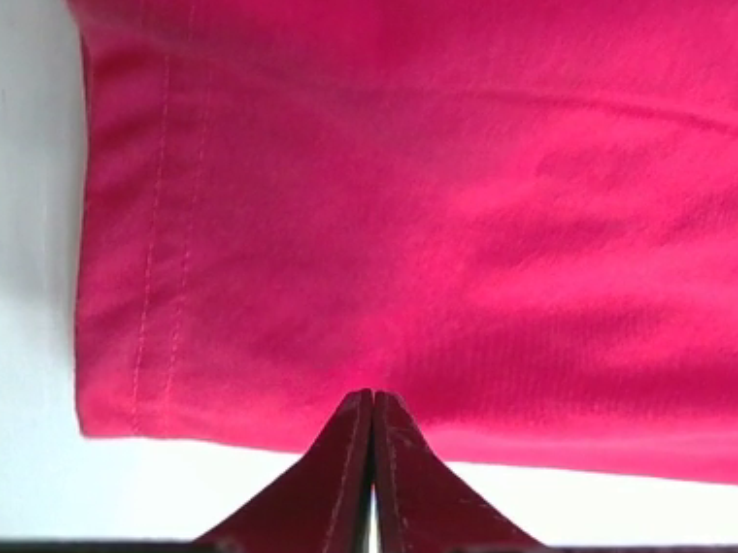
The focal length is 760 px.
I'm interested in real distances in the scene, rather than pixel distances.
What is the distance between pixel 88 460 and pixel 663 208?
0.16 m

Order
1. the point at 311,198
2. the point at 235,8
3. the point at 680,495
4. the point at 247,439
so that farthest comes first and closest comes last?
the point at 680,495
the point at 247,439
the point at 311,198
the point at 235,8

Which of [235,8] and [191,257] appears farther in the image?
[191,257]

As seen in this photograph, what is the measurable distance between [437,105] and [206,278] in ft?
0.19

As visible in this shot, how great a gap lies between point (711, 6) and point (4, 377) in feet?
0.55

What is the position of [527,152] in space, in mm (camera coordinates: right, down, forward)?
(27, -21, 134)

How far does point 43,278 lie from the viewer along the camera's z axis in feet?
0.55

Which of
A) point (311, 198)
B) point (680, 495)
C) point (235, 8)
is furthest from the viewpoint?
point (680, 495)

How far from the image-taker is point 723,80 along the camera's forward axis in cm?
12.3

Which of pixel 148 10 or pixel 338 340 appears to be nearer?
pixel 148 10

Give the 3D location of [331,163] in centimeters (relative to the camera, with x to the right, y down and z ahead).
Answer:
(-0.6, -2.0, 14.0)

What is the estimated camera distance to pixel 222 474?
8.29 inches

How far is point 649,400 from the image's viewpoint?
6.73 inches

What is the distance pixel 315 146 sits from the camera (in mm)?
138

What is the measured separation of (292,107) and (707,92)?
6.6 cm

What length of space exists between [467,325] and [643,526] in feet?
0.37

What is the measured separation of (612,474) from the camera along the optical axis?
0.20 m

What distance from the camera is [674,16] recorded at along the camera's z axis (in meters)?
0.12

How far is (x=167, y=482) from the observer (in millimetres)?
214

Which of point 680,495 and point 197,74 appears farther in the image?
point 680,495

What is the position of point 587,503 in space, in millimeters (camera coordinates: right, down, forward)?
(62, 64, 222)

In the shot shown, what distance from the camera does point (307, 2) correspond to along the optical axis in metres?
0.11

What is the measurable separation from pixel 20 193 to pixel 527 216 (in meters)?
0.10
